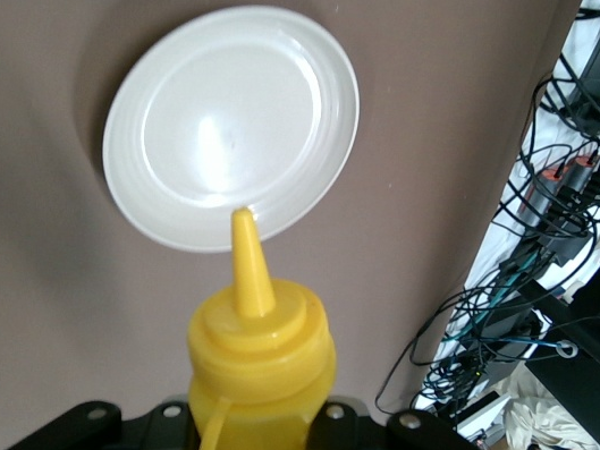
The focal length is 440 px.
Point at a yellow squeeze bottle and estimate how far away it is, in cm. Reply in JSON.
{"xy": [259, 337], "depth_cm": 10.3}
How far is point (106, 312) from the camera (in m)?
0.39
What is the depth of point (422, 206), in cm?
54.7
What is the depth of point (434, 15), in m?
0.37
